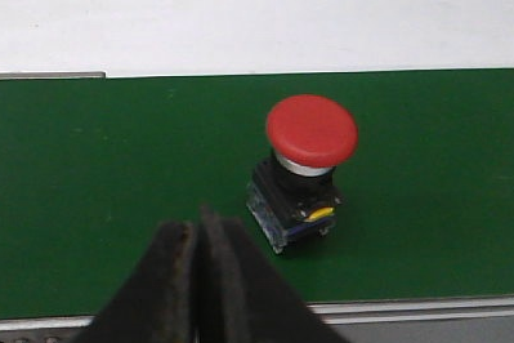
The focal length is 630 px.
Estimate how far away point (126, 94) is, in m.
0.375
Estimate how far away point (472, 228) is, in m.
0.323
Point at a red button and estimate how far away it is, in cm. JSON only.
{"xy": [312, 130], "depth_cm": 26.0}
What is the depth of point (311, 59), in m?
0.501
